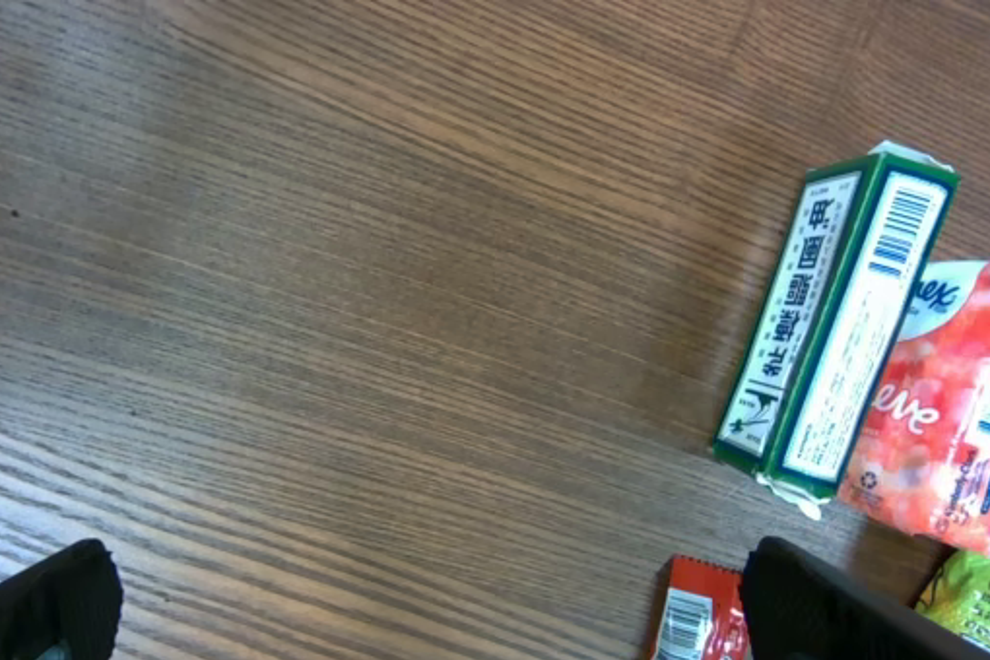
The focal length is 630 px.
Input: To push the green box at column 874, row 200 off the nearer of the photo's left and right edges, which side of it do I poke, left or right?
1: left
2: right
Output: 1: left
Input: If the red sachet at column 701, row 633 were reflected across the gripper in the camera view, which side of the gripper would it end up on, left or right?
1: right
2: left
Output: 2: left
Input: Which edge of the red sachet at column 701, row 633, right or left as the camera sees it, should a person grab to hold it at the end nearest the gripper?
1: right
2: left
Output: 2: left
